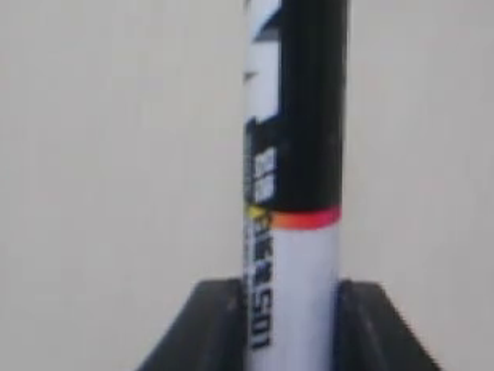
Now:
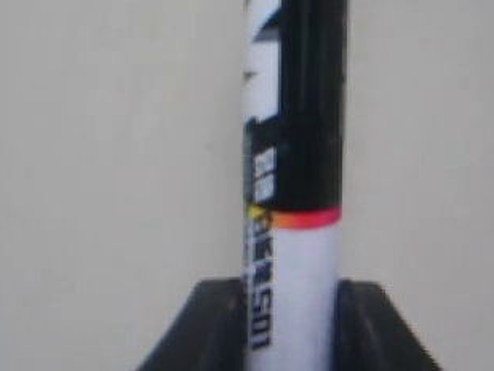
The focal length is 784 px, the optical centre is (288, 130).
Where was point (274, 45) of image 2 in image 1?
moved
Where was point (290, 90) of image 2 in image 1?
moved
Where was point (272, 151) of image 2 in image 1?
moved
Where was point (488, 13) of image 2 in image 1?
out of view
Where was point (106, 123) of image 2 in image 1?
[111, 28]
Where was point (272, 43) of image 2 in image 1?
moved
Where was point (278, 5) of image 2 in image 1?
moved
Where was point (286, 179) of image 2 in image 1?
moved
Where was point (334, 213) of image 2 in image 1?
moved
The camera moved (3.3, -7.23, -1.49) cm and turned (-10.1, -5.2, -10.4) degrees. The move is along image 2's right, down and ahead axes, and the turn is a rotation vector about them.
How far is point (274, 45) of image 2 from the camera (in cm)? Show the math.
Same point in image 1: it moved, so can't triangulate
Estimated depth ≈ 9.7 cm
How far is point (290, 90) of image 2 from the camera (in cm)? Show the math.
Same point in image 1: it moved, so can't triangulate
Estimated depth ≈ 9.7 cm
